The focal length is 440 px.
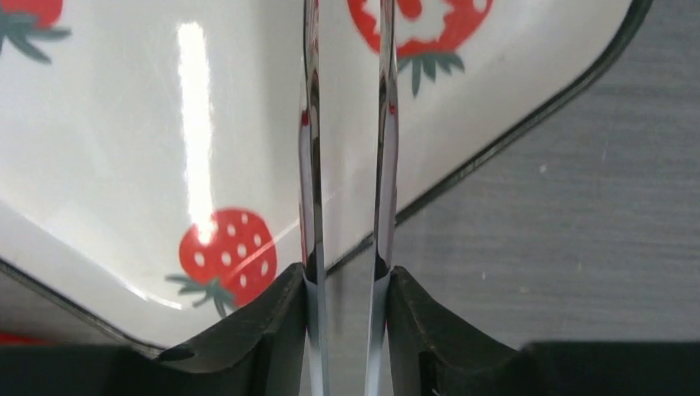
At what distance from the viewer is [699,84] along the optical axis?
0.15m

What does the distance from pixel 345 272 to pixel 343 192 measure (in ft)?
0.15

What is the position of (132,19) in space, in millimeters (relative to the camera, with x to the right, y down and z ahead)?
(-73, -60, 148)

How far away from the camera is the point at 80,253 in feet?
0.66

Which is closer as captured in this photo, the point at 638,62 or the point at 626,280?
the point at 638,62

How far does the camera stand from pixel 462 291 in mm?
205

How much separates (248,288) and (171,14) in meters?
0.12

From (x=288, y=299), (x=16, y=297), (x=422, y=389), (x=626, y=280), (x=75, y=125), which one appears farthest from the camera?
(x=16, y=297)

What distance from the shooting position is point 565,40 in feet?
0.46

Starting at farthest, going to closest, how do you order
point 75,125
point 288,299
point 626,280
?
point 626,280 > point 75,125 > point 288,299

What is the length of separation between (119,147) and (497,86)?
5.71 inches

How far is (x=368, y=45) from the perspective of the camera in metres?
0.15

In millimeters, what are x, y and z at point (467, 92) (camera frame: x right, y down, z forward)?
(41, -37, 153)

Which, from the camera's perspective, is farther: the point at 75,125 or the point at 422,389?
the point at 75,125

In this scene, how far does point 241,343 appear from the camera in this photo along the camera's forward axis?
7.9 cm

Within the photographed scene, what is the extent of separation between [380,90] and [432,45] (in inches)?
0.89

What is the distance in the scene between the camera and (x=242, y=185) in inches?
7.01

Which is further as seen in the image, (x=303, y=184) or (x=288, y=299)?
(x=303, y=184)

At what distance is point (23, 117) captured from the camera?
168mm

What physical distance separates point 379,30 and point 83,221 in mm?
150

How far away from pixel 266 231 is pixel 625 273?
0.16m

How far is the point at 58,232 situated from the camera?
0.20m

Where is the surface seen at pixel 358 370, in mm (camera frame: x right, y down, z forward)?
(5, 97, 238)
